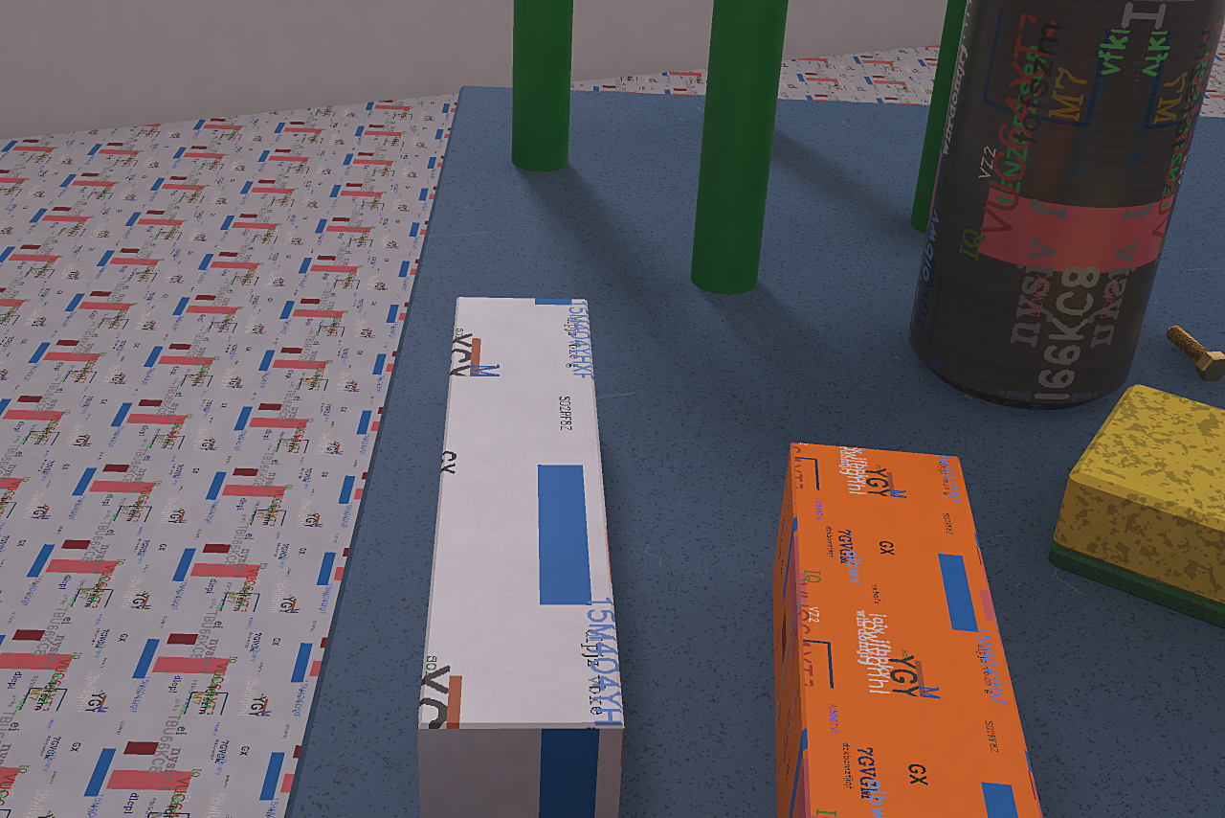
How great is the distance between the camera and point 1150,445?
0.381m

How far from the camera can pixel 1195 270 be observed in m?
0.559

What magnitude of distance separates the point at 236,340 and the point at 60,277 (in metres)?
0.408

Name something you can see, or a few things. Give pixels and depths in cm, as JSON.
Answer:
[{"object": "bolt", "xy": [1198, 354], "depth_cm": 48.3}]

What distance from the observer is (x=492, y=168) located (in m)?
0.618

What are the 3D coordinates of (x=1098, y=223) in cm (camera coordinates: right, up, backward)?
(14.5, 5.5, -41.7)

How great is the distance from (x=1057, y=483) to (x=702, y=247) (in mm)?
161

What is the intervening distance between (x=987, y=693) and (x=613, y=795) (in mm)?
76

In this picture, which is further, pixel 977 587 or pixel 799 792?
pixel 977 587

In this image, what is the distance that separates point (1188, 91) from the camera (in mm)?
403

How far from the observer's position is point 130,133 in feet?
10.072

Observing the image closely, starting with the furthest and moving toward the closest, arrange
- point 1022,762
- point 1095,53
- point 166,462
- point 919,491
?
point 166,462
point 1095,53
point 919,491
point 1022,762

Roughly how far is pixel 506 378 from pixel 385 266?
2.215 meters

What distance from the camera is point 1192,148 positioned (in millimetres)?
685

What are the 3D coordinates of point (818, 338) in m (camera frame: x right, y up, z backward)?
(0.073, 0.025, -0.492)

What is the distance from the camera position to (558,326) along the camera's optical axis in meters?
0.412

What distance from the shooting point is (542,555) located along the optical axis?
0.316m

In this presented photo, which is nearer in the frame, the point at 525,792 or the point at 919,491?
the point at 525,792
